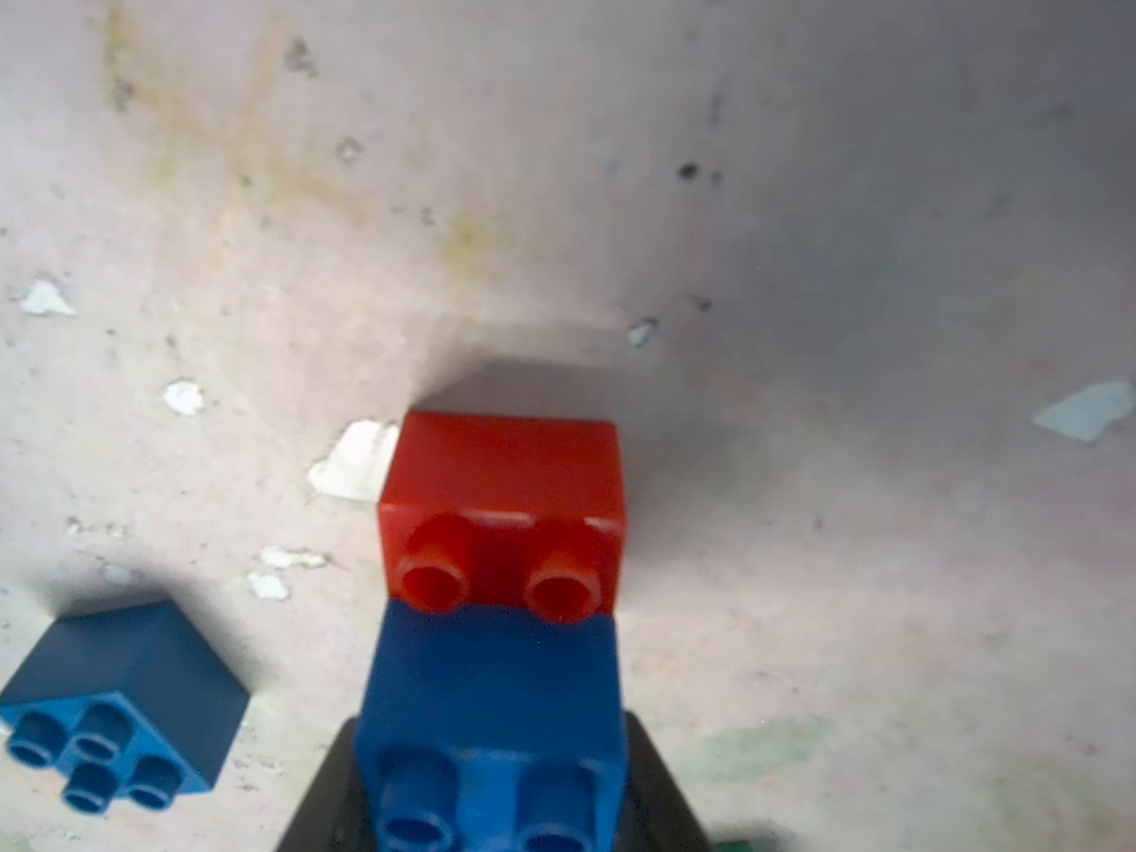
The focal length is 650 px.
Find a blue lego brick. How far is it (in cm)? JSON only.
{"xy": [124, 702], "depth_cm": 11.5}
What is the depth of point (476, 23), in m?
0.072
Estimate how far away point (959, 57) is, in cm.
6.8
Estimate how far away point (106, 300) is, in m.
0.096
